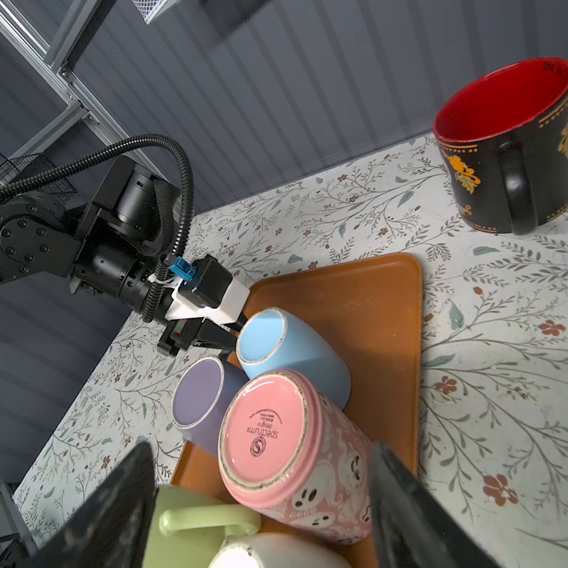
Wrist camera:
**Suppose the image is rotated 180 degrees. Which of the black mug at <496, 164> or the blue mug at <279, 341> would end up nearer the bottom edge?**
the black mug

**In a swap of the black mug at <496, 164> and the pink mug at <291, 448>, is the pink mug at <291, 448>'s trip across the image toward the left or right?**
right

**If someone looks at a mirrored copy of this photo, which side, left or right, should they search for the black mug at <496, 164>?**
left

